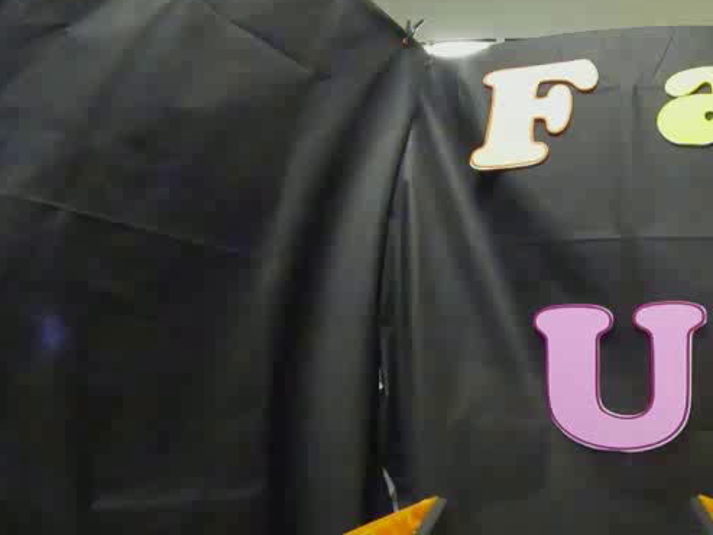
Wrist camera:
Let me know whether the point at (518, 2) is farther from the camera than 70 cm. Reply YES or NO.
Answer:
YES
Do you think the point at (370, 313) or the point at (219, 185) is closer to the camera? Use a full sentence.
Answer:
Of the point at (370, 313) and the point at (219, 185), the lower depth value goes to the point at (219, 185).
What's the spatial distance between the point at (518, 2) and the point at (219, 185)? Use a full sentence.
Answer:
The point at (518, 2) and the point at (219, 185) are 101.7 cm apart.
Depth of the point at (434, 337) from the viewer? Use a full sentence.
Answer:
The estimated depth of the point at (434, 337) from the camera is 82.7 cm.
